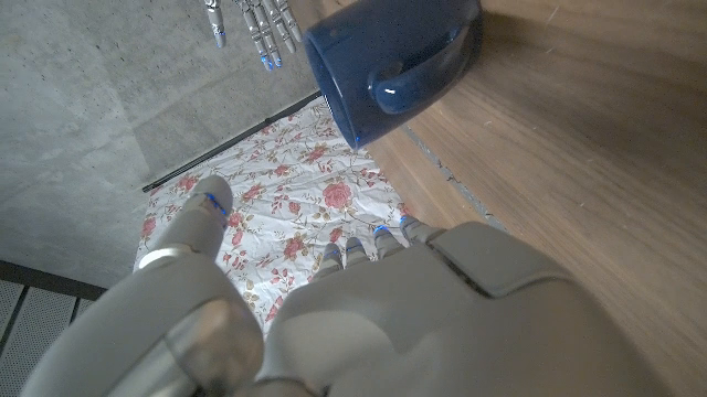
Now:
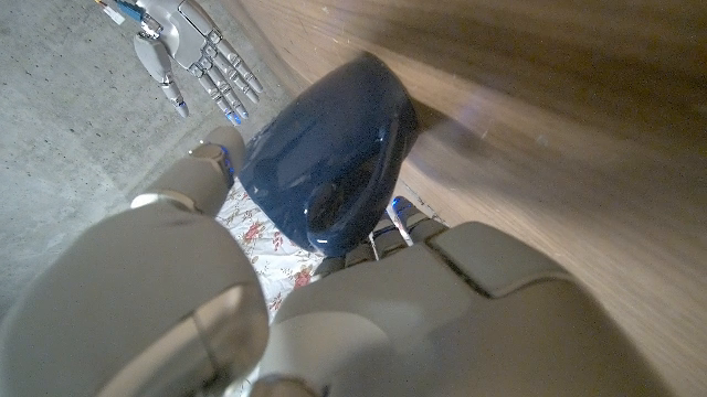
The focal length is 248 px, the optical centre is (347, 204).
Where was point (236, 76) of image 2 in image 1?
[280, 21]
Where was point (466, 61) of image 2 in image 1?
out of view
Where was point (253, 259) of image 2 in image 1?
[248, 217]
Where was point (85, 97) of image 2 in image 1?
[119, 18]
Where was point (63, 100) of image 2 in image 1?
[97, 15]
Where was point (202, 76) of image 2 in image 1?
[248, 11]
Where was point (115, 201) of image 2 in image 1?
[121, 131]
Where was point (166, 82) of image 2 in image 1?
[212, 5]
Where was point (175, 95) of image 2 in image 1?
[217, 21]
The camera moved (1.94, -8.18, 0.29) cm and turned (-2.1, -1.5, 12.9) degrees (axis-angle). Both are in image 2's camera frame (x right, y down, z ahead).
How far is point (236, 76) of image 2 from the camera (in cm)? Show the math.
Same point in image 1: (280, 21)
Lens distortion: small, but non-square pixels can throw off triangulation
Depth ~ 45.4 cm
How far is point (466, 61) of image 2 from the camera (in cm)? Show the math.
Same point in image 1: out of view, so can't triangulate
Depth ~ 9.2 cm
